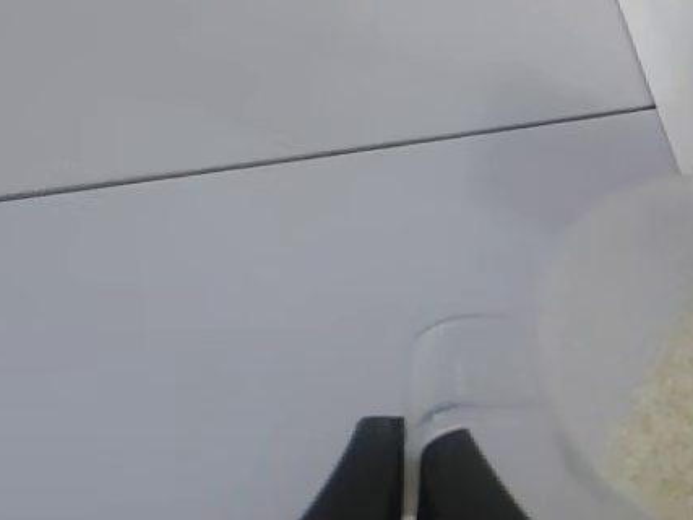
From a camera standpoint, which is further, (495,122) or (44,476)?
(495,122)

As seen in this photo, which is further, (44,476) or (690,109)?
(690,109)

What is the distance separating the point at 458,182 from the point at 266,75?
0.113 metres

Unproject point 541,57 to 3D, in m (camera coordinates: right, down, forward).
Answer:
(0.111, -0.115, 0.474)

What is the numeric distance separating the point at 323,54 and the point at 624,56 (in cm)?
17.8

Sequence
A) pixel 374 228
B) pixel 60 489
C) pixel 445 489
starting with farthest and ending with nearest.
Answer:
1. pixel 374 228
2. pixel 60 489
3. pixel 445 489

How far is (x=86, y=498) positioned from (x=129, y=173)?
148 mm

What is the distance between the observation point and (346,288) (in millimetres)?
408

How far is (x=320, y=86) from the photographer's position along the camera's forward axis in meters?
0.445

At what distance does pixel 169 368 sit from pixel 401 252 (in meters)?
0.124

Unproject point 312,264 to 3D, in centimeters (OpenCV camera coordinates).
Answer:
(-1.6, 0.2, 40.9)

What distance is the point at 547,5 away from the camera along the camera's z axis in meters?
0.488

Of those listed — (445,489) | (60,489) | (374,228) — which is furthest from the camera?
(374,228)

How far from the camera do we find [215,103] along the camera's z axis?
0.430 m

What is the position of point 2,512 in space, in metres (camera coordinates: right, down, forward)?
(-0.136, 0.101, 0.349)

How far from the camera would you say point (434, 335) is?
0.405 metres

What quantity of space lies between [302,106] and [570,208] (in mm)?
151

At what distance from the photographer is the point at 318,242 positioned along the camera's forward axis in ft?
1.357

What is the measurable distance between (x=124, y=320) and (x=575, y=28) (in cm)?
30.0

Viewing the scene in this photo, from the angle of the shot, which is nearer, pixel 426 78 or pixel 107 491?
pixel 107 491

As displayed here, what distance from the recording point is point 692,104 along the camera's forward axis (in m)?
0.446

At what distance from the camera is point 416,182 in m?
0.434

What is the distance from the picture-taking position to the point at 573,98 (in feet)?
1.540
